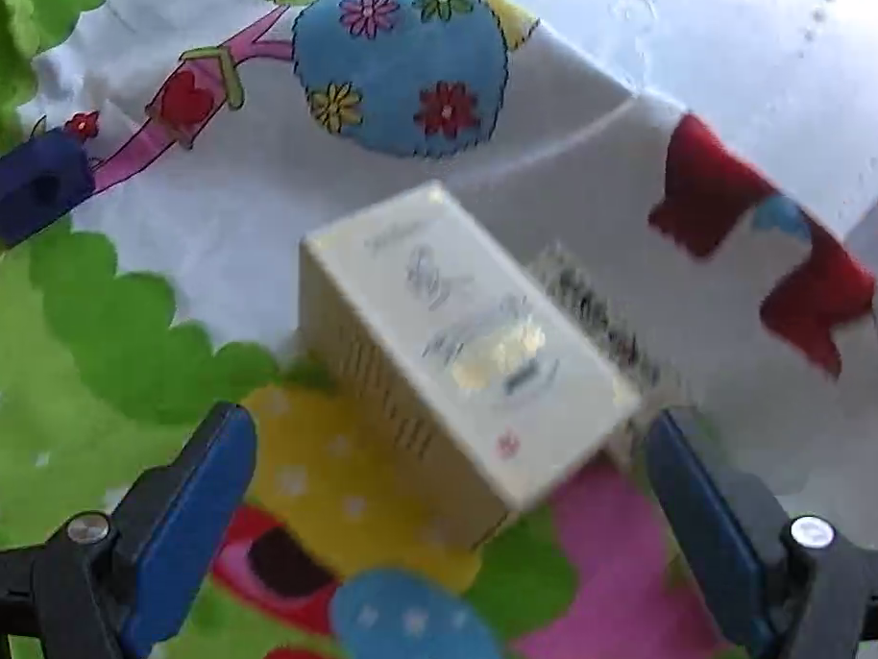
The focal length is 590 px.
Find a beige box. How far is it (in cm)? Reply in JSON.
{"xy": [462, 363], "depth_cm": 14.8}
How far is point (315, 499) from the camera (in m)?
0.163
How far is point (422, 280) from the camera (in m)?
0.162
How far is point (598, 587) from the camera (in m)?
0.159
